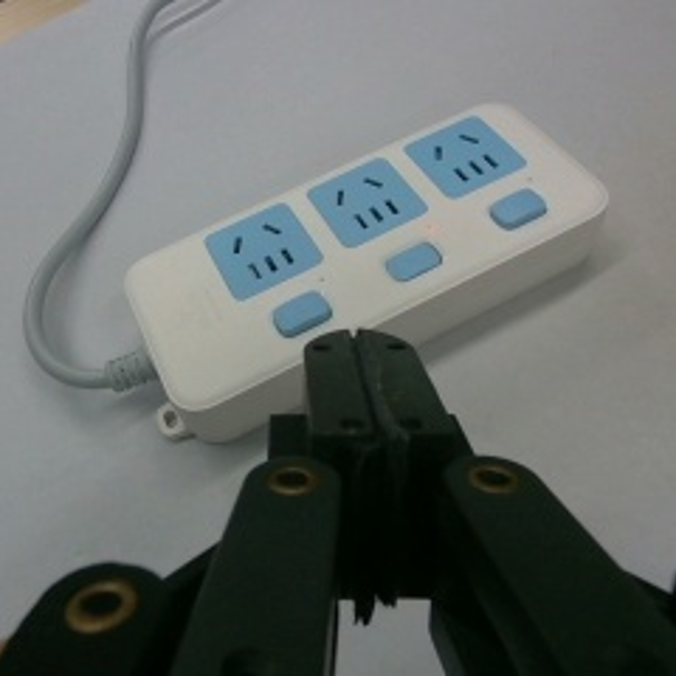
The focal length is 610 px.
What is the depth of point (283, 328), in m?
0.198
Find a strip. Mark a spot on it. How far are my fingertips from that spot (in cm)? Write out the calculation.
Where the fingertips would meet: pixel (356, 379), depth ≈ 11.4 cm
Strip: pixel (370, 254), depth ≈ 21.2 cm
Forward = object depth - fingertip depth = 21.2 - 11.4 = 9.8 cm
Right of the fingertips ≈ 1.3 cm
Down from the fingertips ≈ -3.6 cm
Straight-line distance = √(forward² + right² + down²) = √(9.8² + 1.3² + (-3.6)²) = 10.5 cm
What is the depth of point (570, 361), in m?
0.214
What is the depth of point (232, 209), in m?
0.274
